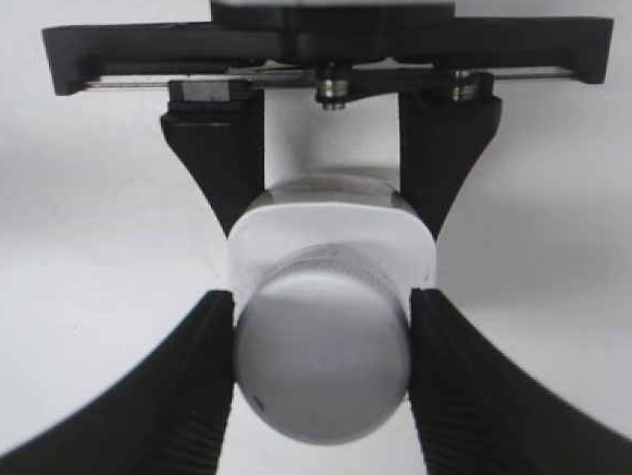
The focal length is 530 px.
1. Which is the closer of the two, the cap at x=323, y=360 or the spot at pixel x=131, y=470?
The spot at pixel x=131, y=470 sits closer.
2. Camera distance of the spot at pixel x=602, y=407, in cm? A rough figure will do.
24 cm from the camera.
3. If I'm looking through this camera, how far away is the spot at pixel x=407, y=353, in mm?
Somewhere near 115 mm.
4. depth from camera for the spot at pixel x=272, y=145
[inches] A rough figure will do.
9 in from the camera.
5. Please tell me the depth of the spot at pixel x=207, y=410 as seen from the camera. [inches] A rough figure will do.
I'd say 4 in.
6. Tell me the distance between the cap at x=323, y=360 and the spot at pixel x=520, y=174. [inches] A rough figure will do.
Best guess: 6 in.
